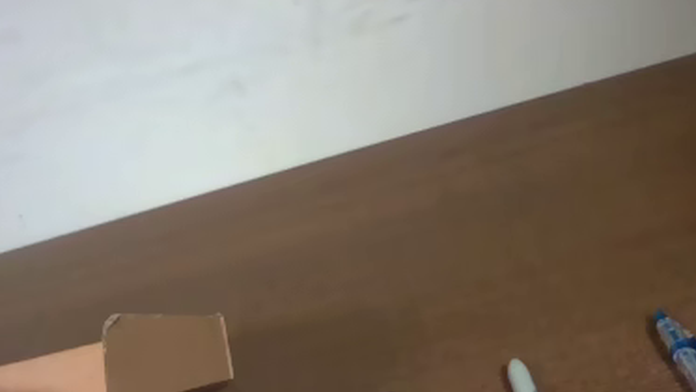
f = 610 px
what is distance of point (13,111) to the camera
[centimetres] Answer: 60cm.
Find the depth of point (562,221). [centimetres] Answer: 42cm.
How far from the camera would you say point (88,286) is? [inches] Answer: 21in.
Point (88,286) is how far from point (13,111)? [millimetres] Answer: 193mm.
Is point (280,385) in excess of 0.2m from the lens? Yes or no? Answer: Yes.
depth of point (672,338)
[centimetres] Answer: 29cm.
